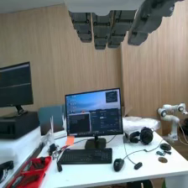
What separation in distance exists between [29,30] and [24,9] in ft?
1.198

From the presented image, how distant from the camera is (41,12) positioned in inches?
100.19

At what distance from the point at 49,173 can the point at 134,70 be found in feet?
7.084

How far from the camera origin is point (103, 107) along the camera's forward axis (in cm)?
107.3

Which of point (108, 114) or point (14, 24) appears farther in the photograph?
point (14, 24)

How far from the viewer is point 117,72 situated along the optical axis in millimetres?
2554

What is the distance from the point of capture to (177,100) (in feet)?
8.404

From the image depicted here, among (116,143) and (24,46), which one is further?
(24,46)

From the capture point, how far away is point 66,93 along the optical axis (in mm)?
2597

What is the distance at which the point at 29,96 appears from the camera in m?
1.129

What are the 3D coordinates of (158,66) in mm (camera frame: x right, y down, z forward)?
(1388, -455, 2486)

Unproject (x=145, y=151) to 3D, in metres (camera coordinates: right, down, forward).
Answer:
(0.409, 0.354, 0.927)

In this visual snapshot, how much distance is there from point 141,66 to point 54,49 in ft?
6.346

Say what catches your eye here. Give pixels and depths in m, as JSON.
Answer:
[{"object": "thin-framed rectangular black monitor", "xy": [94, 119], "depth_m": 1.086}, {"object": "flat black keyboard", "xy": [86, 156], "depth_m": 0.947}]

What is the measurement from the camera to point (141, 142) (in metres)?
1.041

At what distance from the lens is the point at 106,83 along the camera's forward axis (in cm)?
257.1

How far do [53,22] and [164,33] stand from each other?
244.1cm

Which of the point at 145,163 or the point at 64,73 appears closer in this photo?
the point at 145,163
